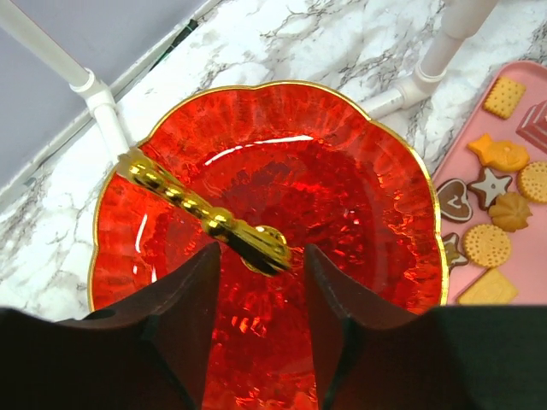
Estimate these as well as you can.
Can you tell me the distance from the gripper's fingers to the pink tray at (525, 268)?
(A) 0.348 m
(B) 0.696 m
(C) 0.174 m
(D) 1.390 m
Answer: A
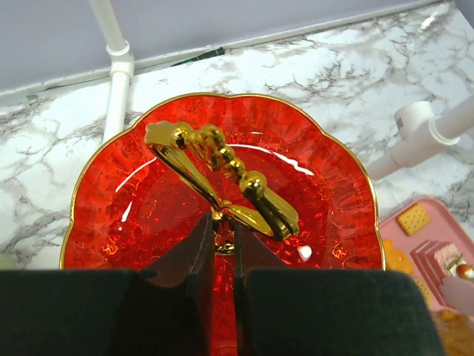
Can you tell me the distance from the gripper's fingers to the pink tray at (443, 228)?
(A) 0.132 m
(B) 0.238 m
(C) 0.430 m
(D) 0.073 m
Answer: C
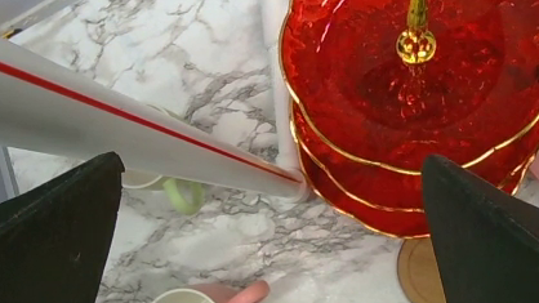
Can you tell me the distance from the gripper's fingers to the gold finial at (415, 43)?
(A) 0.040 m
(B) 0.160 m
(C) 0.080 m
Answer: B
